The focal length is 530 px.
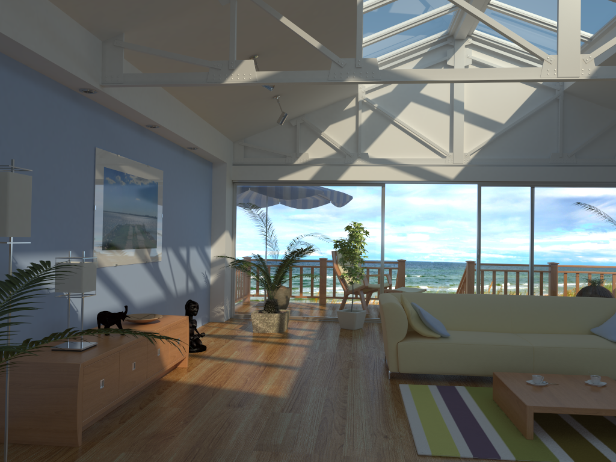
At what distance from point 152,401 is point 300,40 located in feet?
11.3

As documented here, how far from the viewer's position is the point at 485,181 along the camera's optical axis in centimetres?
738

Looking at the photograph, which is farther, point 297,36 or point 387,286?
point 387,286

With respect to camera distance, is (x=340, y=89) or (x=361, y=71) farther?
(x=340, y=89)

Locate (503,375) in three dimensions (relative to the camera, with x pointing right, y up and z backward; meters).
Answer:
(1.40, -1.03, -3.81)

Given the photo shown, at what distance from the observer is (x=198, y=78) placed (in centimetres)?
374

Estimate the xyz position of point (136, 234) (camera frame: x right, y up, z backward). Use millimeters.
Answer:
(-1576, -36, -4913)

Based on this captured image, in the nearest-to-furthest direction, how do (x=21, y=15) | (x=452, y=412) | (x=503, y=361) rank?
(x=21, y=15), (x=452, y=412), (x=503, y=361)

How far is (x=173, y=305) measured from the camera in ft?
19.5

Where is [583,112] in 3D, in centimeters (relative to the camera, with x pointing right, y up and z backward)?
(378, 163, -733)

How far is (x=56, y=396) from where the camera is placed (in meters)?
2.92

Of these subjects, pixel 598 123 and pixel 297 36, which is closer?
pixel 297 36

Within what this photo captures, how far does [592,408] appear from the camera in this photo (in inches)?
121

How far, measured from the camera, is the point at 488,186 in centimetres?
739

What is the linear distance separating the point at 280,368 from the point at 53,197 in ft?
7.81

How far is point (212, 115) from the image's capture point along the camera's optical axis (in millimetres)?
6258

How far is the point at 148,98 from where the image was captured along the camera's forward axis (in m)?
4.66

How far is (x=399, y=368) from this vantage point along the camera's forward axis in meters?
4.40

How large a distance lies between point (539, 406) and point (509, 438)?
0.25 metres

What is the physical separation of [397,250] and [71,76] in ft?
37.3

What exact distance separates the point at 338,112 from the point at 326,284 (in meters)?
2.47

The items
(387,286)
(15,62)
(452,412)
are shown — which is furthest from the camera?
(387,286)

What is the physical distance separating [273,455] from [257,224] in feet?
16.8
